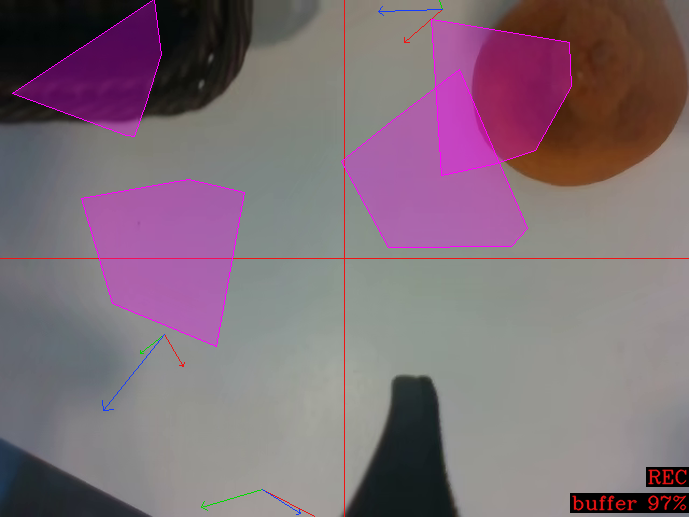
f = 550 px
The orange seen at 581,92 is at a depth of 8 in.
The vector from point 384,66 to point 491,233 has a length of 4 in.
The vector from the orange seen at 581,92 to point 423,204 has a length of 4 in.
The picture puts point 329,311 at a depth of 11 in.
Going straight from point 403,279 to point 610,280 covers 4 in.
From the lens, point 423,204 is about 11 in away.
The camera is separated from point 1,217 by 12 in.
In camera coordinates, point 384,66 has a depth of 11 in.
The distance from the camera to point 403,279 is 11 in.
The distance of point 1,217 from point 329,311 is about 7 in.
